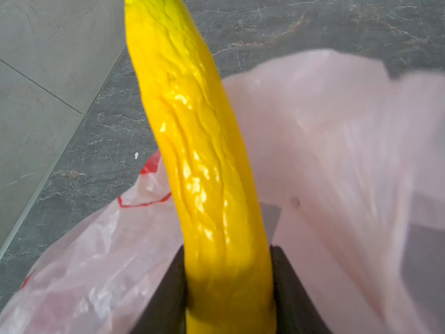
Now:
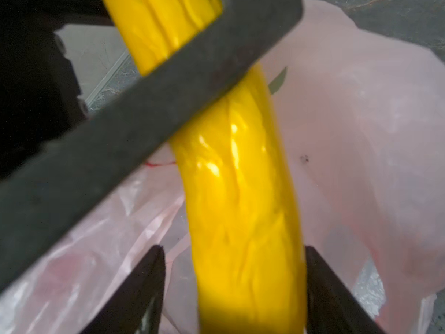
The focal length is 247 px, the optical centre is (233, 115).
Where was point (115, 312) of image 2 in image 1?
on the gripper
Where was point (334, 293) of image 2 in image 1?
on the gripper
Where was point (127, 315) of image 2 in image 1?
on the gripper
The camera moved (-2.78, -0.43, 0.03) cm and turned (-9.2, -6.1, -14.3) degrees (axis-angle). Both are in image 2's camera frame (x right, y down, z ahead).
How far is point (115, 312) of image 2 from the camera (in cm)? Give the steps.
Match in image 1: it moves with the camera, so can't triangulate
Estimated depth ~ 6.3 cm
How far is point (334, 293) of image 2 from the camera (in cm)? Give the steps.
Match in image 1: it moves with the camera, so can't triangulate
Estimated depth ~ 6.7 cm
